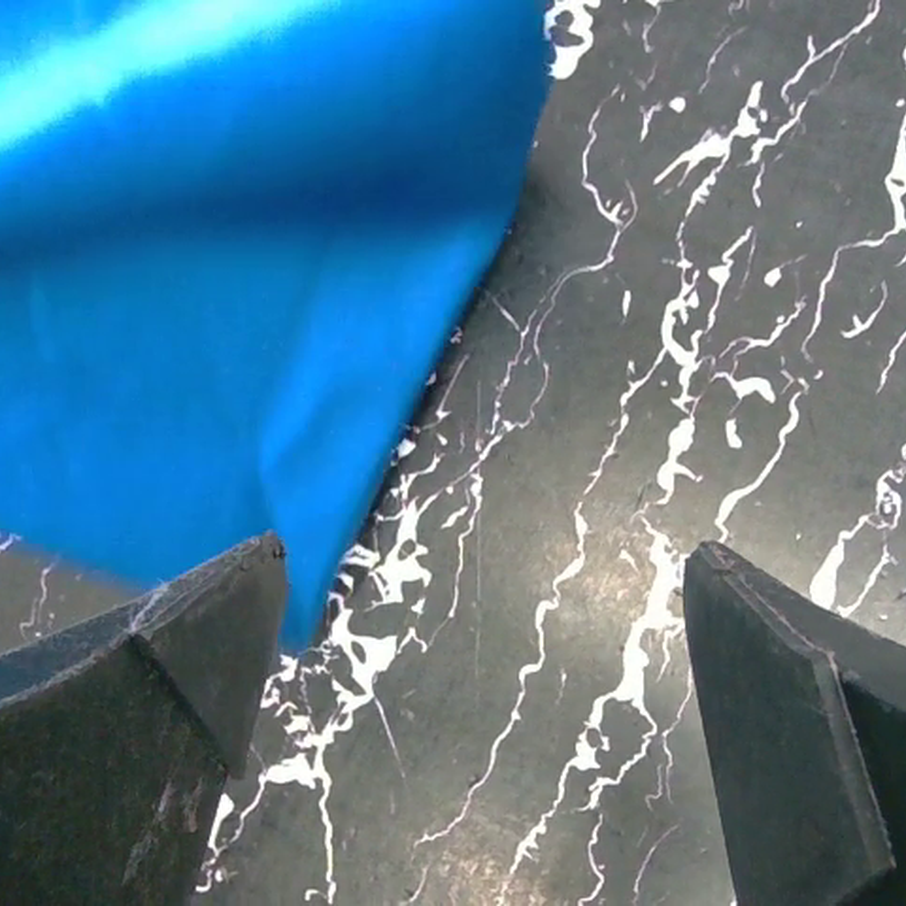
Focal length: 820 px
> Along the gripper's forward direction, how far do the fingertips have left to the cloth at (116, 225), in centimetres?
The cloth at (116, 225) is 10 cm ahead.
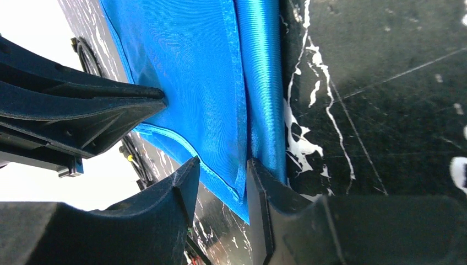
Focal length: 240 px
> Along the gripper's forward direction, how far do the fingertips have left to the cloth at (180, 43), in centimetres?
The cloth at (180, 43) is 7 cm ahead.
